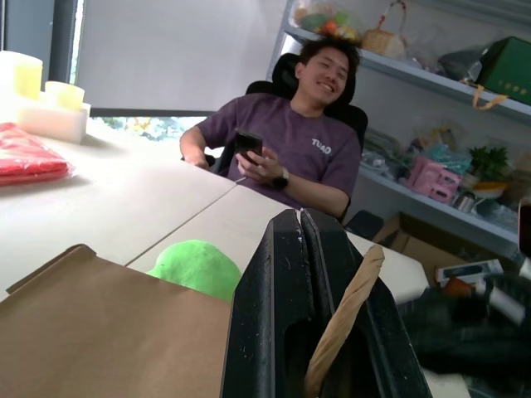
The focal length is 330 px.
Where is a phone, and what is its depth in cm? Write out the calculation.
Position in the image: (246, 141)
Edges: (235, 140), (262, 153)
Apparent span = sqrt((262 - 235)^2 + (153 - 140)^2) = 30 px
Real span ≈ 8.3 cm
Depth = focal length * real span / apparent span = 330 * 8.3 / 30 = 91.3 cm
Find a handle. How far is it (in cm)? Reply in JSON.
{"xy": [500, 99], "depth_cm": 122.4}
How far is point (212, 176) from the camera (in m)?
0.690
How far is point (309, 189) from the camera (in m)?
0.996
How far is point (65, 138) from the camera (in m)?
0.582
